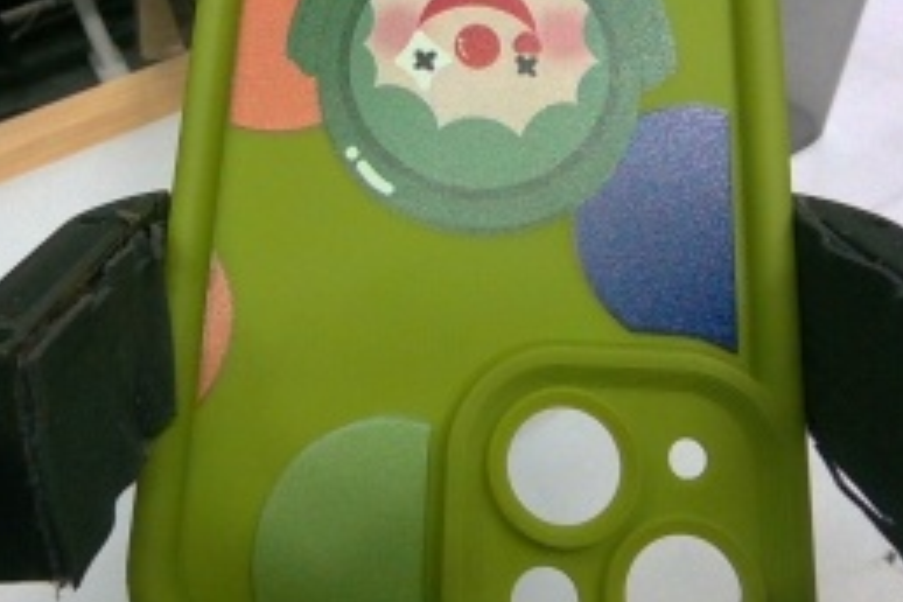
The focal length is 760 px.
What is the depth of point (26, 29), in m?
1.83
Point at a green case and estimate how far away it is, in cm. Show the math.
Position in the image: (484, 442)
Edges: (173, 213), (789, 213)
Apparent span = 789 − 173 = 616 px
Physical span ≈ 6.9 cm
Depth = focal length × physical span ÷ apparent span = 760 × 6.9 ÷ 616 = 8.5 cm
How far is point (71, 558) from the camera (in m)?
0.06
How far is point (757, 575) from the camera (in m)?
0.08
